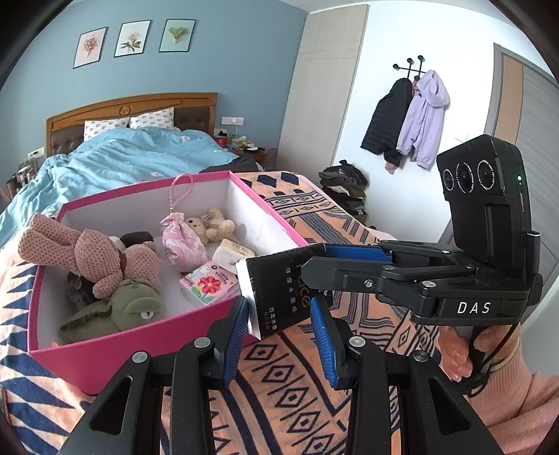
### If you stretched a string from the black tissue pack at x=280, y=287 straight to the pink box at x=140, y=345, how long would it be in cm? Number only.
11.5

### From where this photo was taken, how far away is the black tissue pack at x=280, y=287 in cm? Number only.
12.4

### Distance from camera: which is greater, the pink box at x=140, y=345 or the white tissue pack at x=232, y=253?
white tissue pack

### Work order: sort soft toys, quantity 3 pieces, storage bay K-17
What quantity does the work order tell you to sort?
3 pieces

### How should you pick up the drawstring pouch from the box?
Grip its gathered neck gently and lift it straight up, keeping the cord clear of the other toys.

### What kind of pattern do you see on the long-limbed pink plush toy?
Small polka dots

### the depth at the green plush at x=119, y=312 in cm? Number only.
16.2

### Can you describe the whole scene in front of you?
I see a bedroom with a wooden-headboard bed covered in a blue blanket, three framed pictures on the wall and clothes hanging on hooks. In the foreground, a gripper is beside an open pink box that holds plush toys and small soft packs. A person's hand is holding the gripper from the right.

